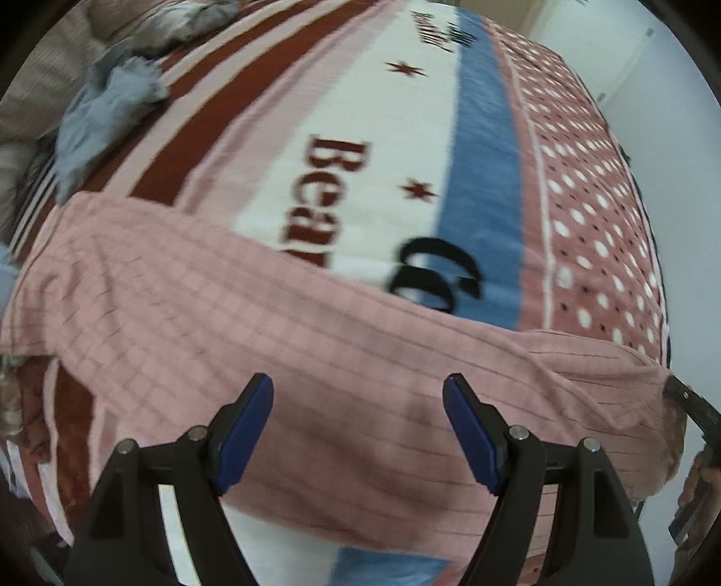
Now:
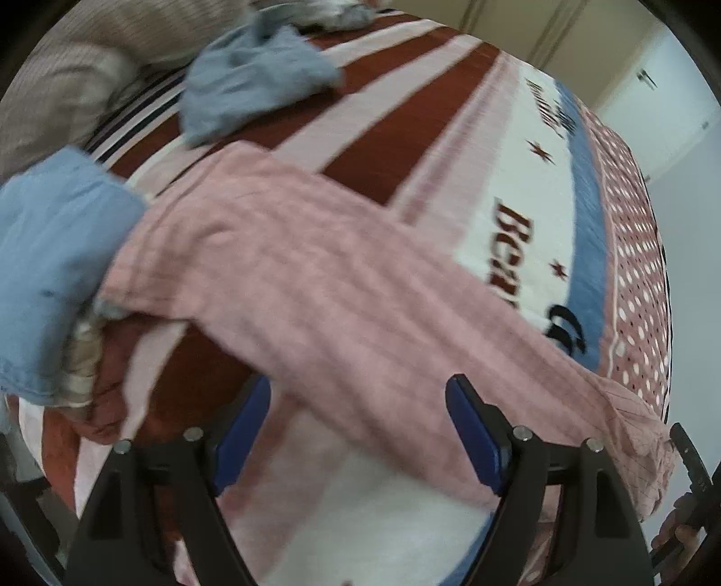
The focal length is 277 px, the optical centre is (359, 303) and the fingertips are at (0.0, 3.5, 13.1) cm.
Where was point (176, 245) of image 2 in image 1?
[31, 301]
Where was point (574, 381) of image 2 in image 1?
[455, 348]
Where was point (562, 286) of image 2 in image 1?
[425, 210]
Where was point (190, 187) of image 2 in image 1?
[41, 250]
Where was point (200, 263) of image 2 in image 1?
[48, 309]
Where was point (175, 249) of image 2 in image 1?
[32, 304]
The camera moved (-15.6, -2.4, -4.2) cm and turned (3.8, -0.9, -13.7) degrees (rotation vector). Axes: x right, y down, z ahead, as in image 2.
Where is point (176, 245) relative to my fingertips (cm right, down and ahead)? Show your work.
Same point in image 1: (31, 301)
Lens distortion: too large to triangulate
Depth by eye ≈ 15.2 cm
Right of the camera ≈ -12.2 cm
Down from the camera ≈ -3.8 cm
Offset = (right, down, depth) − fingertips = (-12.2, -3.8, 15.2) − (0.0, 3.5, 13.1) = (-12.2, -7.3, 2.1) cm
Is that point where the fingertips would close? no
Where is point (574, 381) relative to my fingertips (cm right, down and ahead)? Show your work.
Same point in image 1: (455, 348)
Lens distortion: too large to triangulate
Depth by eye ≈ 19.9 cm
Right of the camera ≈ 20.8 cm
Down from the camera ≈ 7.5 cm
Offset = (right, down, depth) − fingertips = (20.8, 7.5, 19.9) − (0.0, 3.5, 13.1) = (20.8, 4.0, 6.8) cm
Is that point where the fingertips would close? no
